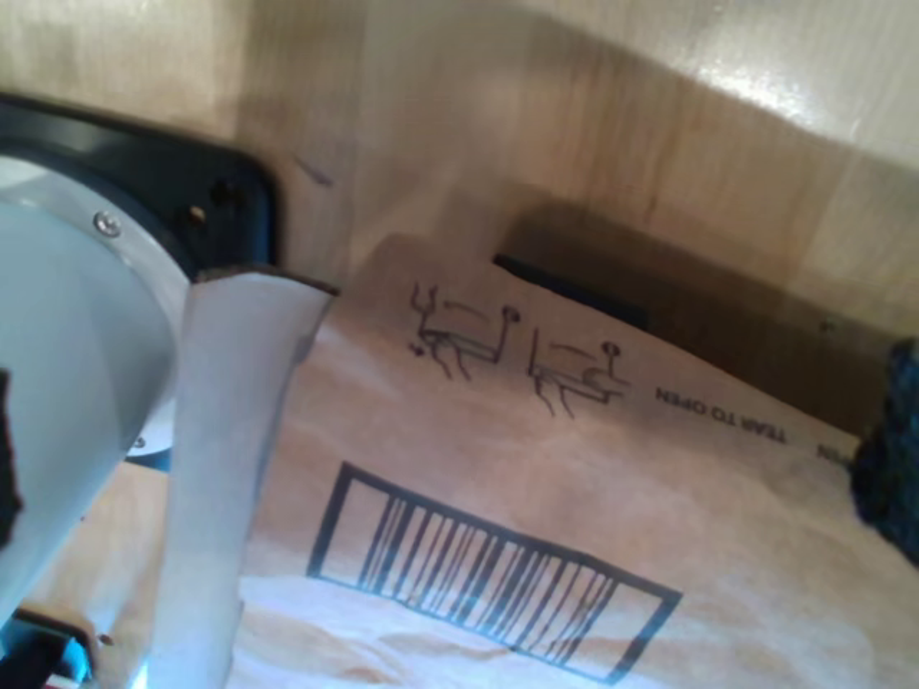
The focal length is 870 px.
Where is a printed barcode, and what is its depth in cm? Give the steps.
Position in the image: (488, 573)
Endpoints: (324, 518), (649, 641)
Apparent span = sqrt((649 - 324)^2 + (641 - 518)^2) = 347 px
Physical span: about 7.5 cm
Depth = focal length * physical span / apparent span = 870 * 7.5 / 347 = 18.8 cm
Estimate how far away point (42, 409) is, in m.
0.23
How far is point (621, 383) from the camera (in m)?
0.17
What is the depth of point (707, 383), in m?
0.18
